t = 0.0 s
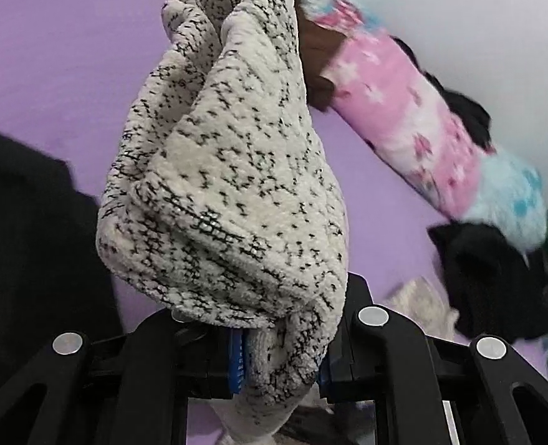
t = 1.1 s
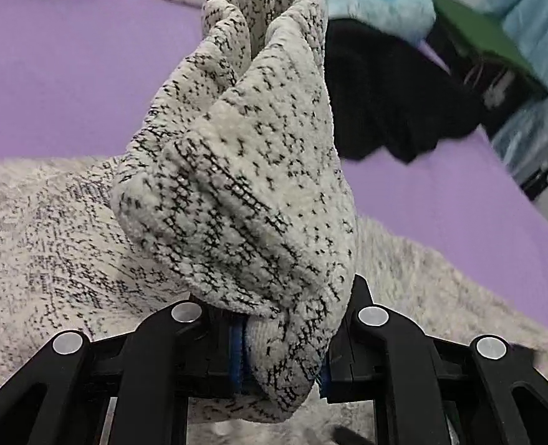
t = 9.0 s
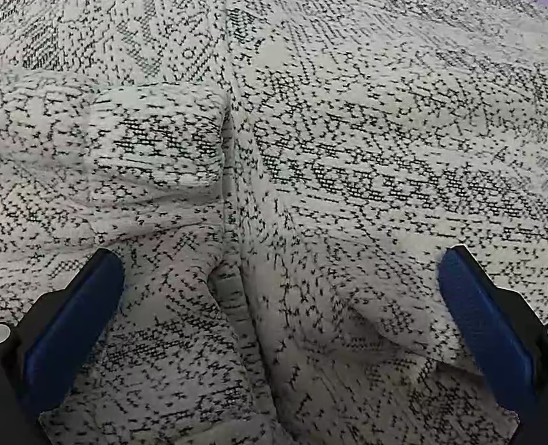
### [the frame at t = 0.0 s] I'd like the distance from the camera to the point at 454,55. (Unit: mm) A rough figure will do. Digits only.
1157

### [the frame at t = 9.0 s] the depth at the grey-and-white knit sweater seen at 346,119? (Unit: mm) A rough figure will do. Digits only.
119

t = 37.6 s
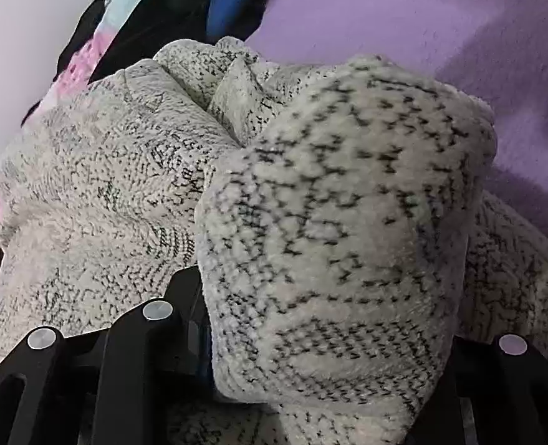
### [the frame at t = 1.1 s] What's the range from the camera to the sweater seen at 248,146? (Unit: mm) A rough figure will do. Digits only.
69

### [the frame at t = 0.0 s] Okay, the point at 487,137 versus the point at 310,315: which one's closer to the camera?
point at 310,315

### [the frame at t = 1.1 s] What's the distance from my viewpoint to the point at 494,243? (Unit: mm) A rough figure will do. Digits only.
602

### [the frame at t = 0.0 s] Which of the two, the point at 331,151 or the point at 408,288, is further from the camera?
point at 331,151

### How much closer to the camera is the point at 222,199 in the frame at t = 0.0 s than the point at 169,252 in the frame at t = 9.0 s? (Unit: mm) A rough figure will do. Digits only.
44

